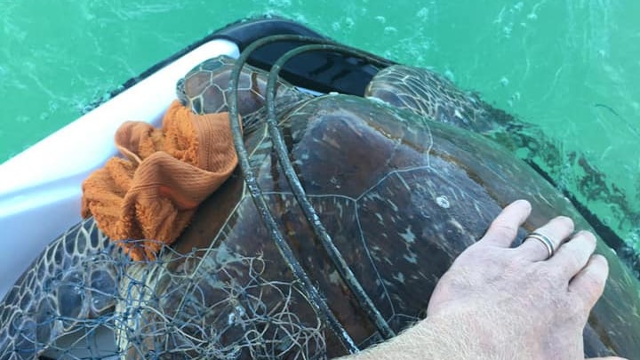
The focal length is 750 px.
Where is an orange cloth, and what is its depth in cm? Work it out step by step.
Pixel: (158, 178)
Endpoints: (103, 231), (226, 114)
Apparent size = √((226 − 103)² + (231 − 114)²) = 170 px
Actual size ≈ 25.0 cm
Distance from the camera = focal length × actual size ÷ apparent size = 750 × 25.0 ÷ 170 = 110.3 cm
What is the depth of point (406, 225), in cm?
99.9
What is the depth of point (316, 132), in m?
1.046
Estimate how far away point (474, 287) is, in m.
0.871
